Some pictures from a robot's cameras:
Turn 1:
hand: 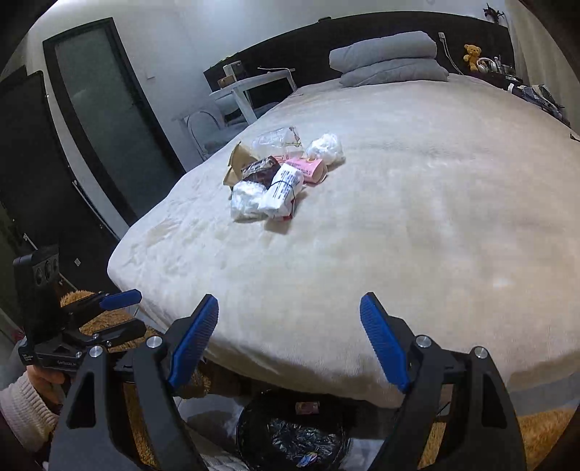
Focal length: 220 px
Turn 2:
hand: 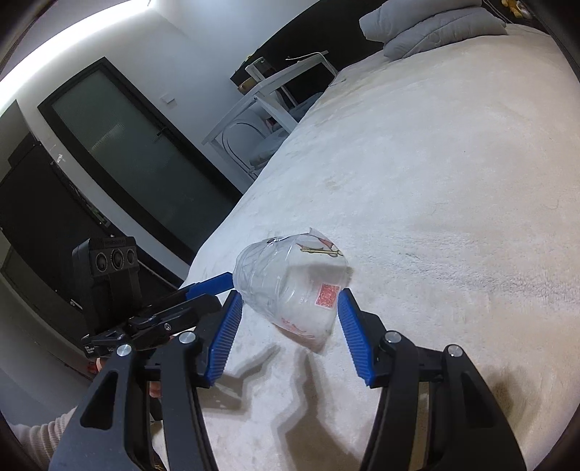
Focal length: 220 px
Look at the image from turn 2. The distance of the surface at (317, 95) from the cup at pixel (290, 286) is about 179 cm.
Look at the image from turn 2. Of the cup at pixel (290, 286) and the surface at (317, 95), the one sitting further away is the surface at (317, 95).
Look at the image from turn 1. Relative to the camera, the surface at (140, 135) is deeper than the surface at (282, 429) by 86 cm.
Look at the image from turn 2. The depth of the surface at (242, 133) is 147 cm.
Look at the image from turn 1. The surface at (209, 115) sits 153 cm from the camera.
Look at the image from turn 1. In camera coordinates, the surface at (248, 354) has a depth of 20 cm.
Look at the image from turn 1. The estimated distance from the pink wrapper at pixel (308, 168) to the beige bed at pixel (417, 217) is 17 cm.
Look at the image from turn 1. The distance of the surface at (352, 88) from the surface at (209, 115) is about 117 cm.
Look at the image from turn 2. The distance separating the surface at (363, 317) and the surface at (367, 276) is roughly 9 cm.
